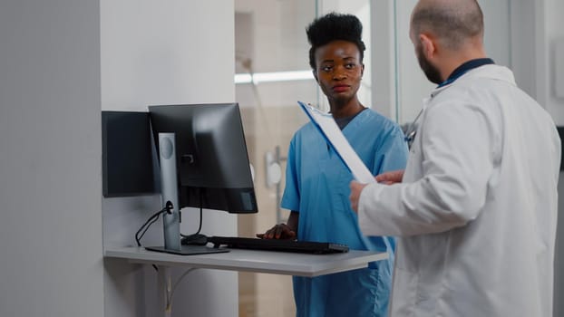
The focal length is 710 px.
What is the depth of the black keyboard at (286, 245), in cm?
187.2
